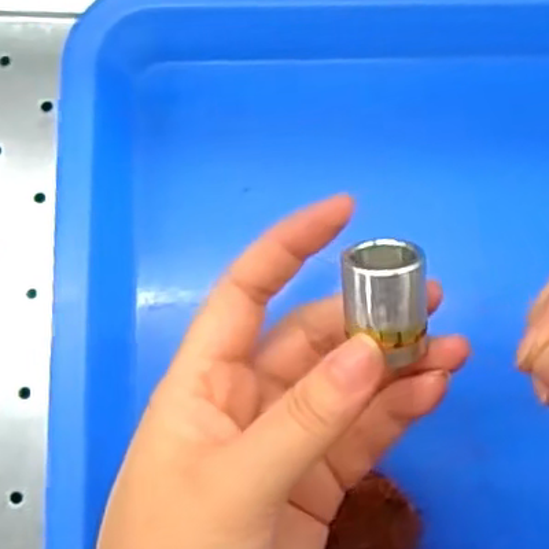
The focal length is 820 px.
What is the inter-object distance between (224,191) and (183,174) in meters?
0.018

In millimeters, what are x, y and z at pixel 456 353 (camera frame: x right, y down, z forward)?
(52, 22, 230)

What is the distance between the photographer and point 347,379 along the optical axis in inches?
8.64

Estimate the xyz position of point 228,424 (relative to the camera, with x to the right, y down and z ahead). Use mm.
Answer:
(-12, 41, 231)

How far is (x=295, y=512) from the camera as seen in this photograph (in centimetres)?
24.7

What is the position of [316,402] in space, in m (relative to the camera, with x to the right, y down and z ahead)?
(0.011, 0.034, 0.219)

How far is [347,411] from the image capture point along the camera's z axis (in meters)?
0.218

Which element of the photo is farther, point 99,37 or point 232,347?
point 99,37

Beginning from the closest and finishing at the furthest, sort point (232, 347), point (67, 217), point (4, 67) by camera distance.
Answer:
point (232, 347)
point (67, 217)
point (4, 67)

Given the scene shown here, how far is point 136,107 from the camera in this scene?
0.331m

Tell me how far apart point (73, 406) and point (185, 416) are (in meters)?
0.088

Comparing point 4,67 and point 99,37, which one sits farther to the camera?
point 4,67

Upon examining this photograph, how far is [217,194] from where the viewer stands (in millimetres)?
344

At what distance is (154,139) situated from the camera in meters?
0.336

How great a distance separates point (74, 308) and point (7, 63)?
0.117m

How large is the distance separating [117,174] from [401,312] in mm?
154

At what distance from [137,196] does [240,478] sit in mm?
158

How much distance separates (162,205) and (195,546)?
16.6 centimetres

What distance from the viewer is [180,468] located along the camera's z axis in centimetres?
22.0

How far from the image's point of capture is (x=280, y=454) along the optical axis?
0.214 meters

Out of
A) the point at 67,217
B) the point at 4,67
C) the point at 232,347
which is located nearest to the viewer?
the point at 232,347

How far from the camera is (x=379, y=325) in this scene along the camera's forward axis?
22.0 centimetres
